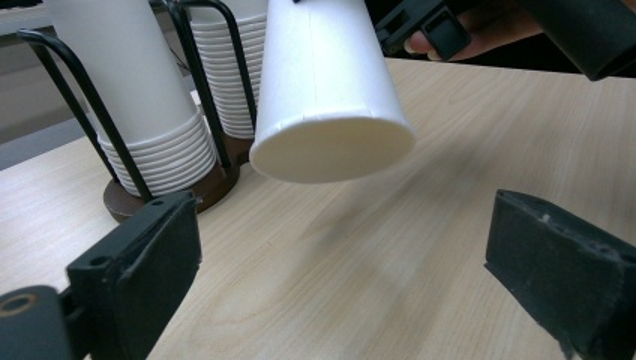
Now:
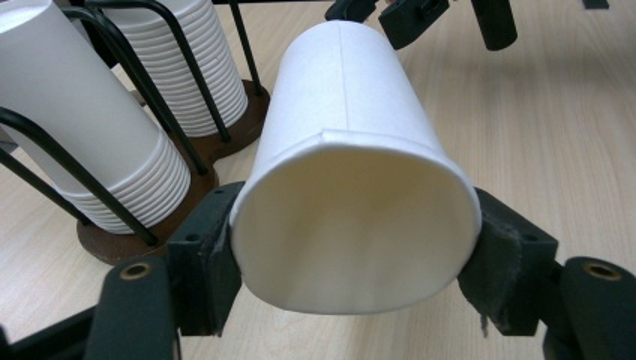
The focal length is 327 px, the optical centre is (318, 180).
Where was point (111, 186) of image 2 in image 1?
[130, 143]
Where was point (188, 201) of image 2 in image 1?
[202, 185]
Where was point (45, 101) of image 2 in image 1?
[101, 52]
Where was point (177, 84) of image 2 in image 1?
[228, 83]
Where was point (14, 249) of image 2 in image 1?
[60, 191]
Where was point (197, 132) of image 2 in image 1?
[235, 133]
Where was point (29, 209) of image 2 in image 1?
[89, 165]
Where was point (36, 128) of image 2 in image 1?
[77, 61]
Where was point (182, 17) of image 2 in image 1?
[243, 24]
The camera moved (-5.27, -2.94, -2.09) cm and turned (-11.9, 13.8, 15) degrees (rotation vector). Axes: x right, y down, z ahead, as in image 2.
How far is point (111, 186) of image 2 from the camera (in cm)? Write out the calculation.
Same point in image 1: (130, 143)
Lens distortion: small
With the camera's turn undone = (130, 143) rotated by (11.9, -13.8, -15) degrees = (-18, 132)
Parallax in x = -18 - 111 = -129 px
Pixels from centre = -18 - 318 = -336 px
Depth = (focal length * move right - pixels from centre * move ahead) / parallax = (327 * (-5.27) - (-336) * (-2.09)) / (-129) = (-1723.29 - 702.24) / (-129) = -2425.53 / (-129) = 18.8 cm
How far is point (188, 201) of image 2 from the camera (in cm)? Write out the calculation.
Same point in image 1: (202, 185)
Lens distortion: small
With the camera's turn undone = (202, 185) rotated by (11.9, -13.8, -15) degrees = (99, 159)
Parallax in x = 99 - 188 = -89 px
Pixels from centre = 99 - 318 = -219 px
Depth = (focal length * move right - pixels from centre * move ahead) / parallax = (327 * (-5.27) - (-219) * (-2.09)) / (-89) = (-1723.29 - 457.71) / (-89) = -2181 / (-89) = 24.5 cm
